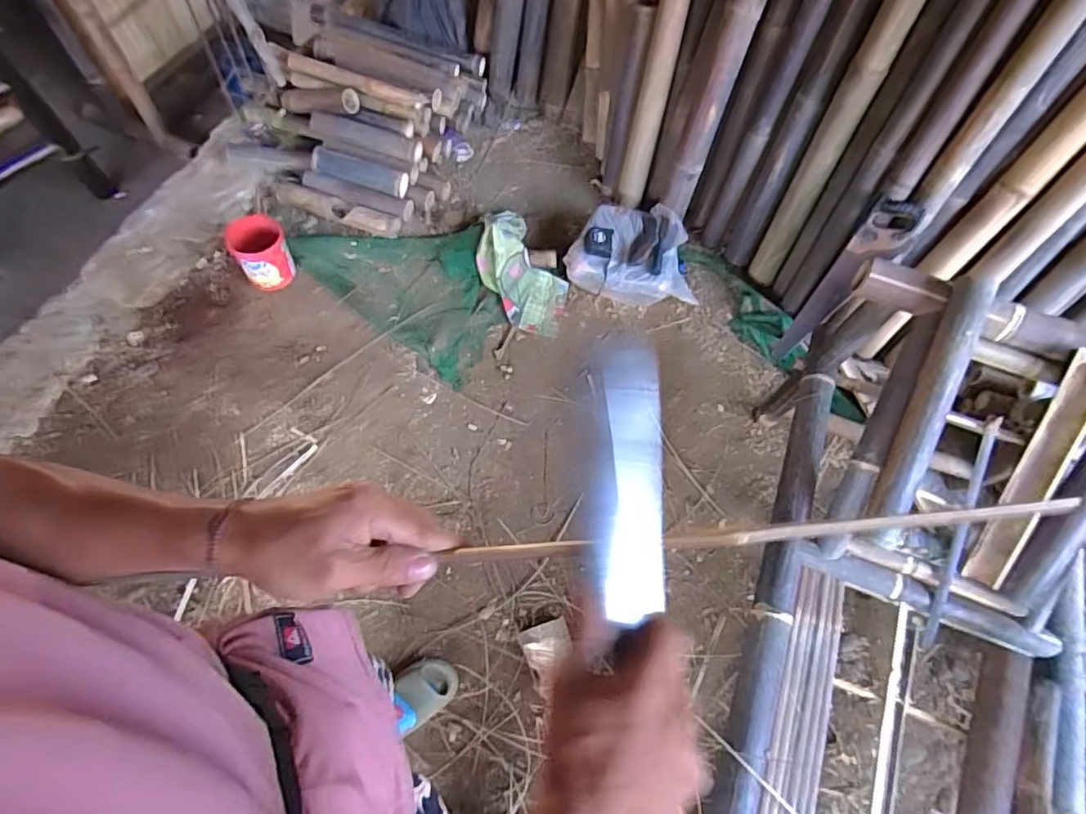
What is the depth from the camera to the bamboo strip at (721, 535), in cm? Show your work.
Edge pixels: (439, 560), (1077, 506)
Physical span across the view ≈ 39.6 cm
Span in pixels = √((1077 - 439)² + (560 - 506)²) = 640 px
Focal length ≈ 580 px
Distance from the camera = focal length × physical span / span in pixels = 580 × 39.6 / 640 = 35.9 cm
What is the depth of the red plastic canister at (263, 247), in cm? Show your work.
Edge pixels: (248, 214), (273, 291)
Physical span across the view ≈ 22.6 cm
Span in pixels = √((273 - 248)² + (291 - 214)²) = 81 px
Distance from the camera = focal length × physical span / span in pixels = 580 × 22.6 / 81 = 161.8 cm
